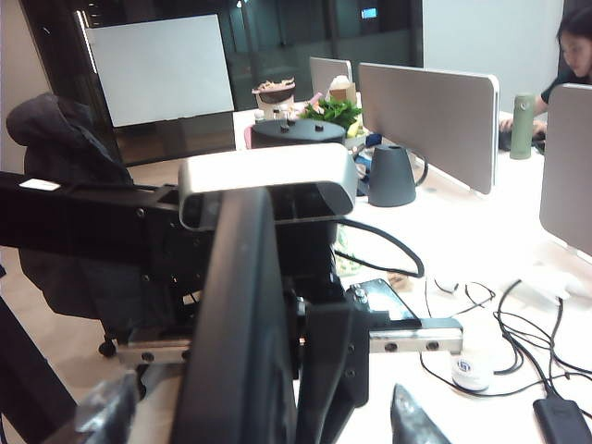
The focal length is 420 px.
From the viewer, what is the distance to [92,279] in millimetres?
1433

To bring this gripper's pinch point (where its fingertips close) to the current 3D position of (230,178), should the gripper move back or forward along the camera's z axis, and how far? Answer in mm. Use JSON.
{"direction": "forward", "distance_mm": 73}

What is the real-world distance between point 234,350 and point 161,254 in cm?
23.7

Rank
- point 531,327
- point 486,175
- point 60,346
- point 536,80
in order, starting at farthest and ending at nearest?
point 536,80
point 60,346
point 486,175
point 531,327

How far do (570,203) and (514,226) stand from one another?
0.187 metres

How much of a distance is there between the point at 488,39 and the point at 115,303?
153.50 inches

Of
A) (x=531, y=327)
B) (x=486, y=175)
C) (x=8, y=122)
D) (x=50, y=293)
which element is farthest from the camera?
(x=50, y=293)

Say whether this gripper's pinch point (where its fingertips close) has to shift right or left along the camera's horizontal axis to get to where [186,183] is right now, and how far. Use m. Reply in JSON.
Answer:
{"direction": "left", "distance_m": 0.038}

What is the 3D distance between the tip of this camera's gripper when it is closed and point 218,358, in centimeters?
3.5

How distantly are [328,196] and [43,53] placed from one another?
503.1 cm

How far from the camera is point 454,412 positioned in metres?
0.582

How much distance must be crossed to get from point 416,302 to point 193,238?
24.67 inches

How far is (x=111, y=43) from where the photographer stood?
3.747m

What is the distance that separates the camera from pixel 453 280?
0.849 metres

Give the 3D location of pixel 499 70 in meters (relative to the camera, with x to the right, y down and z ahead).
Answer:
(1.838, -1.388, 3.914)

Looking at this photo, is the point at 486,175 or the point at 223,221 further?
the point at 486,175

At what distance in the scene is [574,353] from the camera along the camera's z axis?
0.646 m

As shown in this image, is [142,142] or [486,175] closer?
[486,175]

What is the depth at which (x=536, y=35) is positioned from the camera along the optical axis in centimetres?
368.5

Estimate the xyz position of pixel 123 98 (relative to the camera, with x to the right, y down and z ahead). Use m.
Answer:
(-1.661, -1.140, 3.945)

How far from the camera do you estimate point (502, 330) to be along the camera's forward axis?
0.712 metres

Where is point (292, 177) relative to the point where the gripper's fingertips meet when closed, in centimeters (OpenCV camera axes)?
(0.5, -5.4, 7.1)

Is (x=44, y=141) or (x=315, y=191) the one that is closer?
(x=315, y=191)

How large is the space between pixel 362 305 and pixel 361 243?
78.1cm

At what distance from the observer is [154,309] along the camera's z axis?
1.554 metres

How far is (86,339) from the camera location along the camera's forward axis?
2.123m

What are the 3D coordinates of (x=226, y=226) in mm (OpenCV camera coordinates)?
(-16, 1, 88)
